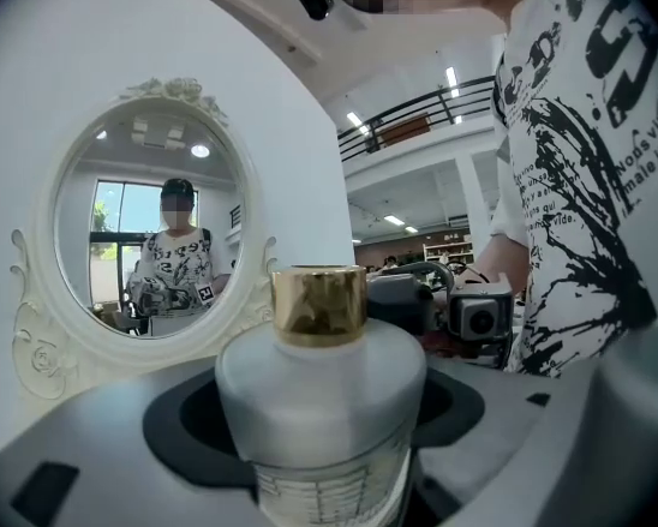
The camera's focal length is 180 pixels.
**Point (x=277, y=124) or point (x=336, y=160): which one is nearer the camera?**
point (x=277, y=124)

**Which lies at the greater depth: point (x=270, y=197) or point (x=356, y=181)?**
point (x=356, y=181)

**From the camera, how far is point (x=177, y=125), in mm?**
327

**For my depth test, please say which of point (x=405, y=114) and point (x=381, y=101) is the farther object.**
point (x=381, y=101)

**In the actual world, point (x=277, y=124) is how far from point (x=381, y=101), in mm?**
4044

**Length of the straight line joining point (x=336, y=160) and point (x=177, y=125), in mm?**
868

